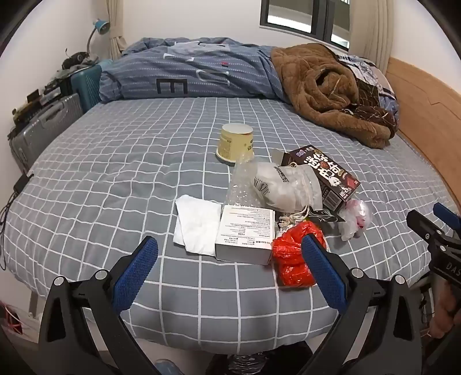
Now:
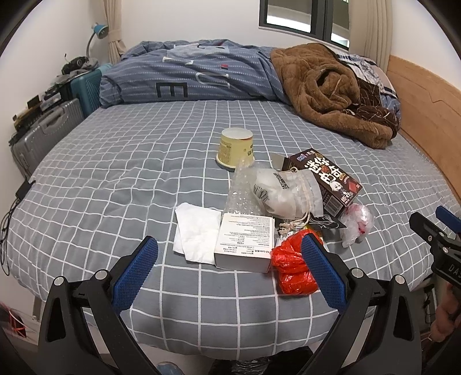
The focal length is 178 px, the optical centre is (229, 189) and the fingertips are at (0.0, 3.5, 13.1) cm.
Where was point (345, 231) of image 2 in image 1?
[344, 225]
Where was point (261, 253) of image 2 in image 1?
[262, 244]
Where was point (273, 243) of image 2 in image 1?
[273, 235]
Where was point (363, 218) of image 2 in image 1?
[361, 213]
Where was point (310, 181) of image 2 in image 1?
[309, 175]
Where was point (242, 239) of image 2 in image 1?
[243, 230]
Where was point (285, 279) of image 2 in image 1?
[286, 271]
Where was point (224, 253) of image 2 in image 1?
[225, 244]
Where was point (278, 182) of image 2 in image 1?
[278, 176]
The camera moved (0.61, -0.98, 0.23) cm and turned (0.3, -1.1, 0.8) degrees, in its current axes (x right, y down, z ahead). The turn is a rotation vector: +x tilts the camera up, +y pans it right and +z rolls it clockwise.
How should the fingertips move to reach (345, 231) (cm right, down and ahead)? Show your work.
In image 1: (344, 225)
Lens distortion: too large to triangulate
Depth ≈ 24.2 cm
Right of the camera ≈ 19.3 cm
Down from the camera ≈ 6.9 cm
Offset = (right, down, depth) − fingertips = (19.3, 6.9, 24.2) − (0.0, 3.5, 13.1) = (19.3, 3.4, 11.1) cm
Between the fingers? no
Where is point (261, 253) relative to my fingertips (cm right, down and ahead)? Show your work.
In image 1: (262, 244)
Lens distortion: small
Corrected for the turn = (262, 244) rotated by (-0.3, 1.1, -0.8) degrees = (266, 245)
Disparity in y = 245 − 253 = -8 px, too small to triangulate
Depth ≈ 19.7 cm
Right of the camera ≈ 3.8 cm
Down from the camera ≈ 7.6 cm
Offset = (right, down, depth) − fingertips = (3.8, 7.6, 19.7) − (0.0, 3.5, 13.1) = (3.8, 4.1, 6.6) cm
Between the fingers? no
